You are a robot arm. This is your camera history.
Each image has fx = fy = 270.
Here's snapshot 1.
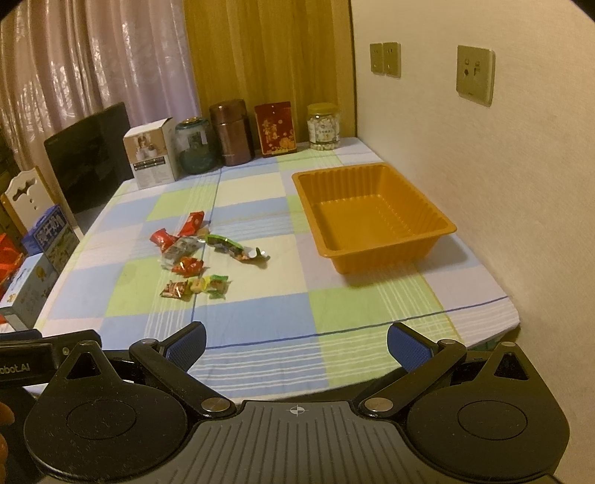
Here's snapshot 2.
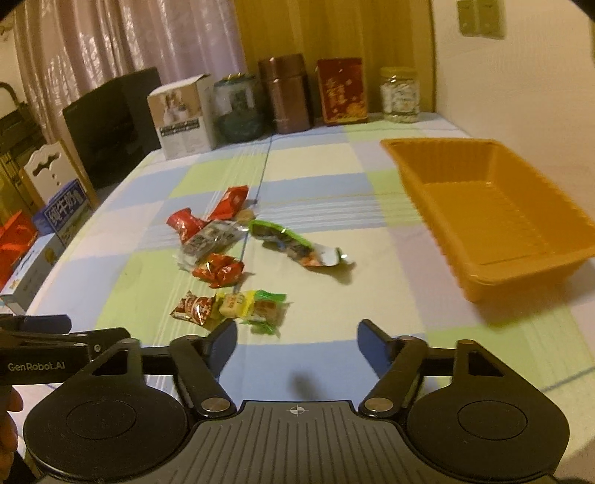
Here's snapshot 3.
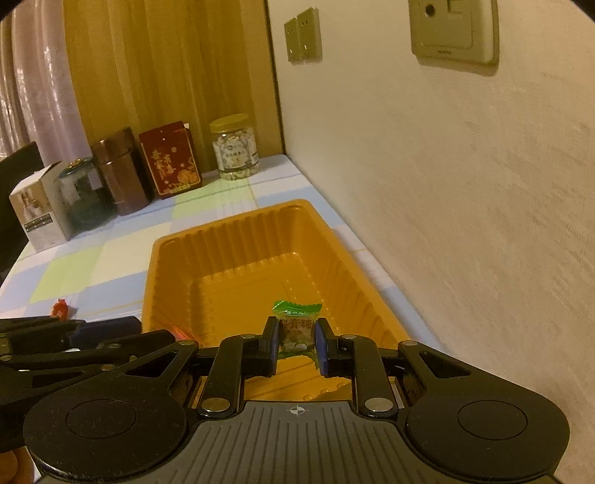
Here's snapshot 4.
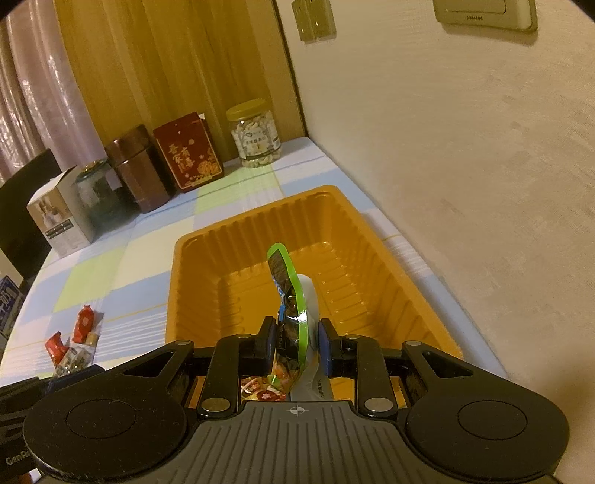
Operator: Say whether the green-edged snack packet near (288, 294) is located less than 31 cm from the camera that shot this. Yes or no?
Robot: yes
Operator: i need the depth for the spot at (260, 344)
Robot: approximately 9.6 cm
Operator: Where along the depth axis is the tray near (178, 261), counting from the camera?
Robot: approximately 29.7 cm
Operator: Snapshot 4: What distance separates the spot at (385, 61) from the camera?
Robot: approximately 21.5 cm
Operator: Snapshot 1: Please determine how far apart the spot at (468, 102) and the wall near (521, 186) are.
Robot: approximately 16.3 cm
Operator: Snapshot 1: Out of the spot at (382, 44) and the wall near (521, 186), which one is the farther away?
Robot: the spot at (382, 44)
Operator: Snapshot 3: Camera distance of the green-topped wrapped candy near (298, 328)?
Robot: approximately 12.8 cm
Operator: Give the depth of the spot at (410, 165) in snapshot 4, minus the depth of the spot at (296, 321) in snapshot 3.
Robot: 13.5 cm
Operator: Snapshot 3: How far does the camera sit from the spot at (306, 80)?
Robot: approximately 41.3 cm
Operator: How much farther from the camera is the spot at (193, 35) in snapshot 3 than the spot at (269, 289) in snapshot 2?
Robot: 18.6 cm
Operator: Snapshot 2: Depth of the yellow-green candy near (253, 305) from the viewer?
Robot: approximately 24.0 cm
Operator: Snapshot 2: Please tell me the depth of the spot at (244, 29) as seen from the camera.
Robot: approximately 50.8 cm
